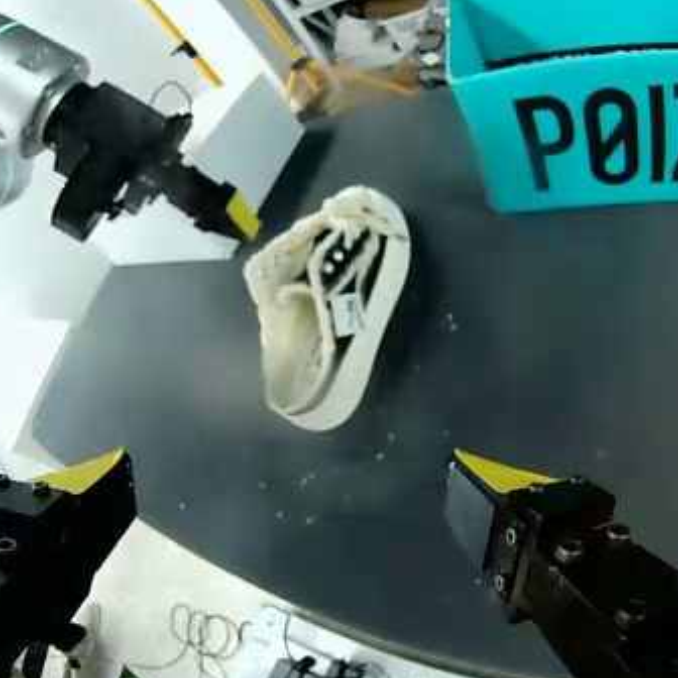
The real-world width of the shoe is close to 14.0 cm.
